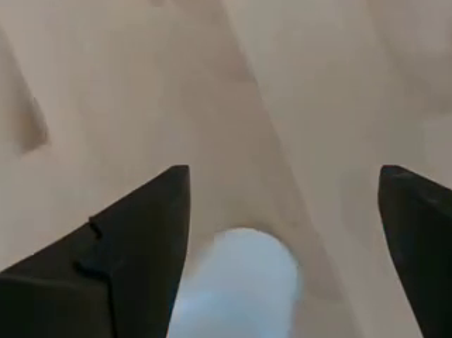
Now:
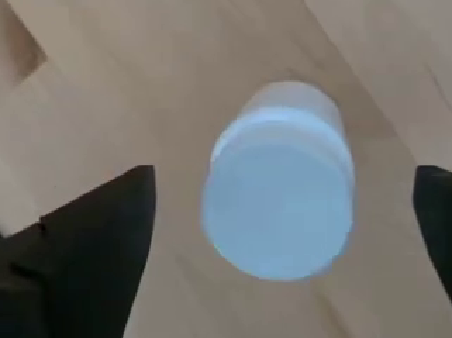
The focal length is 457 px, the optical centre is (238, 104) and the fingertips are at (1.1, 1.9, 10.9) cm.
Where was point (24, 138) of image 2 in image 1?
[14, 202]
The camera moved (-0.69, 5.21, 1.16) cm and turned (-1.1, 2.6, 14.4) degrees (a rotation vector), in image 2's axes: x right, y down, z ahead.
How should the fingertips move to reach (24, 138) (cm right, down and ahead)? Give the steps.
In image 1: (14, 202)
Lens distortion: small
With the camera's turn undone = (14, 202) rotated by (1.1, -2.6, -14.4) degrees = (20, 251)
Shift in y = 251 - 138 = 113 px
Pixels from centre = 251 - 104 = 147 px
Depth = (focal length · move down - pixels from centre · move ahead) / shift = (457 · 5.21 - 147 · 1.16) / 113 = (2380.97 - 170.52) / 113 = 2210.45 / 113 = 19.6 cm
Right of the camera = (x - centre x) · depth / focal length = (24 - 238) · 19.6 / 457 = -9.2 cm
Down from the camera = (y - centre y) · depth / focal length = (138 - 104) · 19.6 / 457 = 1.5 cm
From the fingertips = (right, down, depth) - fingertips = (-9.2, 1.5, 19.6) - (1.1, 1.9, 10.9) = (-10.3, -0.4, 8.7) cm
Would closing now pinch that exact spot? no
